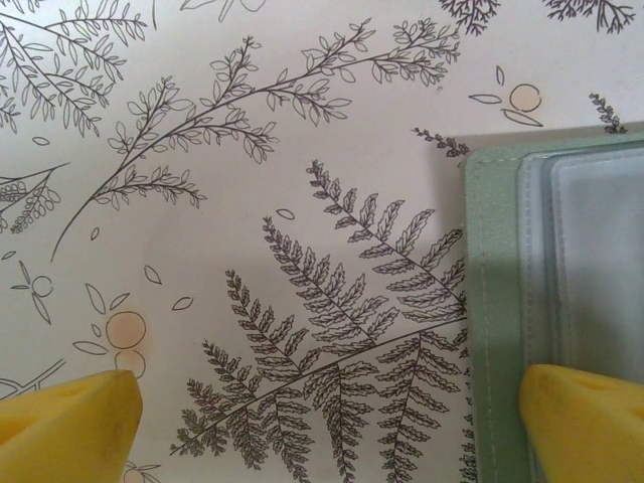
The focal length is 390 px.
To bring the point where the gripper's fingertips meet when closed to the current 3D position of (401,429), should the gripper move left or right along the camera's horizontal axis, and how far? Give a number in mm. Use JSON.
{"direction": "right", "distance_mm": 18}

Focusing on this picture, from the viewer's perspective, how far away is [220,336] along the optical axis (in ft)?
0.358

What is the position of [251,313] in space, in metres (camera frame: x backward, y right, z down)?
(-0.108, -0.020, 0.020)

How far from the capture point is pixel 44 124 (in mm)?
118

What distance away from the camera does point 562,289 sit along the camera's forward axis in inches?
3.49

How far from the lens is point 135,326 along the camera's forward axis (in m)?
0.113

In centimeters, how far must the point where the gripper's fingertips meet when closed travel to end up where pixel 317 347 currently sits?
1.3

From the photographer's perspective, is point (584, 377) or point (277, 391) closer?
point (584, 377)

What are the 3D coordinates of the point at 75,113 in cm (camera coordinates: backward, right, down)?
(-11.7, -7.5, -3.9)

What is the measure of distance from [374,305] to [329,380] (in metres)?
0.024

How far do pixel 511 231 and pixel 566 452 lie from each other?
47 mm

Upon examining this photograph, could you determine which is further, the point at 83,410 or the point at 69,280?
the point at 69,280

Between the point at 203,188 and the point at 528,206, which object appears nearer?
the point at 528,206

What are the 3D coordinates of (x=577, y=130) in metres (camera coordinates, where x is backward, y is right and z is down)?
(-0.096, 0.062, -0.028)

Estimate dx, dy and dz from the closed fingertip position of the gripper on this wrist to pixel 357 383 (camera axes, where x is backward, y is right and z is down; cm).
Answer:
(-1.0, 0.7, 0.3)

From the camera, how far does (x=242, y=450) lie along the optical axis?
0.108 m

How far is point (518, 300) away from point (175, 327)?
0.091 meters

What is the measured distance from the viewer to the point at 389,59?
0.339 feet

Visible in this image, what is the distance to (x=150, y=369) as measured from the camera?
112mm

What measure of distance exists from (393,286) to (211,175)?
0.059 m

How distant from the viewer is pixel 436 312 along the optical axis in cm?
10.1

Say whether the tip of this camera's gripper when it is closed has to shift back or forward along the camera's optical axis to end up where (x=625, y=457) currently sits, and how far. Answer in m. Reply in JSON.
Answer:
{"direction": "back", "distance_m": 0.030}

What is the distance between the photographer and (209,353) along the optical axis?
110 mm

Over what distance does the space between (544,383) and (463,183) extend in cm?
5.0

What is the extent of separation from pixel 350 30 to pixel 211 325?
0.089 metres
